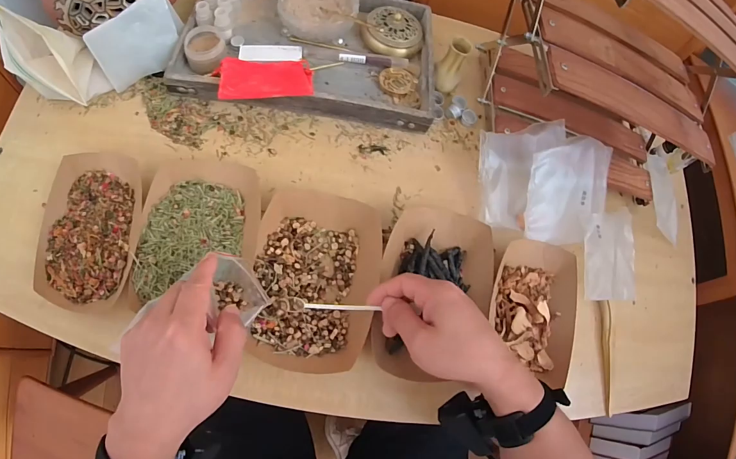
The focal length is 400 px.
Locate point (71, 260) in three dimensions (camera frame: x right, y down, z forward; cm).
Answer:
(-29.8, 4.0, 32.0)

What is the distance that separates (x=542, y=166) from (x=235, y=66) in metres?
0.36

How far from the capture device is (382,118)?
0.43 meters

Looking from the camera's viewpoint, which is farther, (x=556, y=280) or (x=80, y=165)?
(x=556, y=280)

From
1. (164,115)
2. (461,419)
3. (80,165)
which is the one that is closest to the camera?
(461,419)

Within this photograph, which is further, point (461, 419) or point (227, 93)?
point (227, 93)

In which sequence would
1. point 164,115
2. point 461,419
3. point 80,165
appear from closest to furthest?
point 461,419, point 80,165, point 164,115

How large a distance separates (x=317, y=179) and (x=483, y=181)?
0.18 meters

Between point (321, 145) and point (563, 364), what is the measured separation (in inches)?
14.83

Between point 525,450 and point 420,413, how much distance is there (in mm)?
130

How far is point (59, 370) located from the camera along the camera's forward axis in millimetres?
866

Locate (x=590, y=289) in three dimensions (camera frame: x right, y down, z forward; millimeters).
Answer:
(266, 75, 414)

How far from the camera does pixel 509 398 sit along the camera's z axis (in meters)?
0.27

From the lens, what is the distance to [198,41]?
15.95 inches

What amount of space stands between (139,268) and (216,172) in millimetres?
131

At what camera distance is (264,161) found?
0.41m

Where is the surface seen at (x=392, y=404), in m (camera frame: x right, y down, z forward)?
(0.031, 0.180, 0.381)

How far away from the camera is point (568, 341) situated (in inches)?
15.94

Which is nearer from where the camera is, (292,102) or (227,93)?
(227,93)

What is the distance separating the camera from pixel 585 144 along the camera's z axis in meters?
0.42

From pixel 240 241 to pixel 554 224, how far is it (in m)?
0.35

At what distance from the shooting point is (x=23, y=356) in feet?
2.30

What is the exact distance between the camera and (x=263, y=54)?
1.359ft
